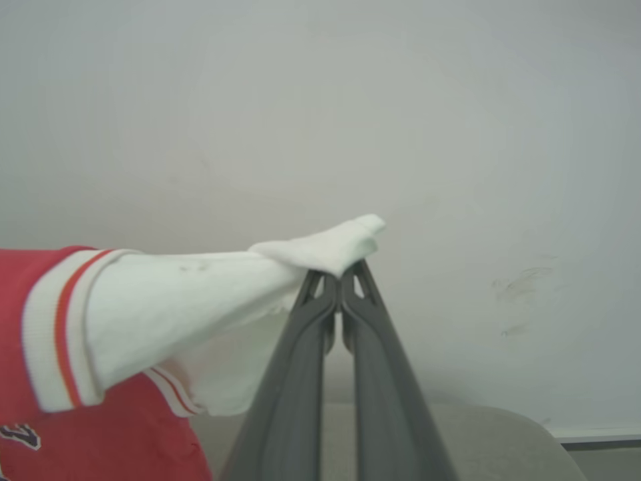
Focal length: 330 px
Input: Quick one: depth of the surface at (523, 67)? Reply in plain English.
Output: It's 338 mm away.
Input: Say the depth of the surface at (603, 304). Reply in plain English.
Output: Maybe 460 mm.
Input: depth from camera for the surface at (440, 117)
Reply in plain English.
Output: The surface at (440, 117) sits about 366 mm away.
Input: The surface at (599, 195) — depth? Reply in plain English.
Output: Close to 387 mm.
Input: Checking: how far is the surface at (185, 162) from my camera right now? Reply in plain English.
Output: 406 mm or so.
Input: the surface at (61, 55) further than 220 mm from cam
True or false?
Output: true
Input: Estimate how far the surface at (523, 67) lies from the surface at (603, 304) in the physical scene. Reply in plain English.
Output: 373 mm
